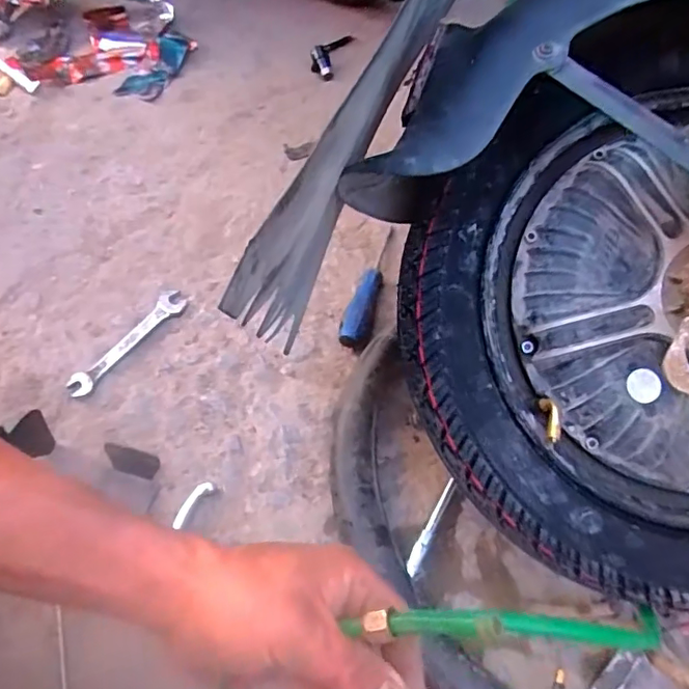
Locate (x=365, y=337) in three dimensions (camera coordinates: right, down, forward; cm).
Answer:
(2.2, -0.7, 61.0)

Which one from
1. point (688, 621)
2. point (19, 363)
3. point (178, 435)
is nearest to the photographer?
point (688, 621)

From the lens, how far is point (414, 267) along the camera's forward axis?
359mm

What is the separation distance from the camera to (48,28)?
3.211ft

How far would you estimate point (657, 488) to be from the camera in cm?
34.6

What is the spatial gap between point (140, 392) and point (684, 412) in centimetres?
48.8

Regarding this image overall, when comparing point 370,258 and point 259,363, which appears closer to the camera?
point 259,363

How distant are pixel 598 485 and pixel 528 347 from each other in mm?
90

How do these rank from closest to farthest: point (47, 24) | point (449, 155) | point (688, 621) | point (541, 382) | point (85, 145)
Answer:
1. point (449, 155)
2. point (541, 382)
3. point (688, 621)
4. point (85, 145)
5. point (47, 24)

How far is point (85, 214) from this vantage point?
0.749 metres

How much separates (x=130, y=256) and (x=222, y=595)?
0.535 meters

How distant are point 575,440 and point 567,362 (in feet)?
0.166

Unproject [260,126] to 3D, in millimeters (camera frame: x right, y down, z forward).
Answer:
(-117, -306, 813)

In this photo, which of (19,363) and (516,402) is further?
(19,363)

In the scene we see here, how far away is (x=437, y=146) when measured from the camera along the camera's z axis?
32.4cm

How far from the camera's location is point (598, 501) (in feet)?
1.098

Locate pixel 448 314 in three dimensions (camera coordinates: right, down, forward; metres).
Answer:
(0.063, -0.018, 0.352)

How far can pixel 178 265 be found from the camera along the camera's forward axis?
0.686 metres

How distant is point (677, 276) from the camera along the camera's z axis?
0.329 m

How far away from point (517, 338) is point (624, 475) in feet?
0.338

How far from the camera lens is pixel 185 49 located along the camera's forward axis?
918 millimetres

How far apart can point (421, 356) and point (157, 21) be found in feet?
2.931

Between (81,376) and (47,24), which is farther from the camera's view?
(47,24)
